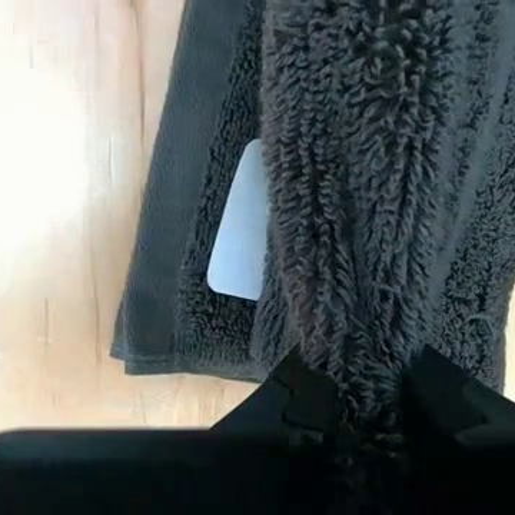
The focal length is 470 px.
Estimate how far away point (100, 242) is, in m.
0.167
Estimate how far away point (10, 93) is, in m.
0.156
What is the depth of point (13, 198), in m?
0.160
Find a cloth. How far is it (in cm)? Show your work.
Location: (179, 170)
Opposite edges: (148, 178), (199, 189)
Span in pixels = √((199 − 148)² + (189 − 178)²) = 52 px
True span ≈ 1.9 cm
Distance = focal length × true span / span in pixels = 470 × 1.9 / 52 = 17.2 cm
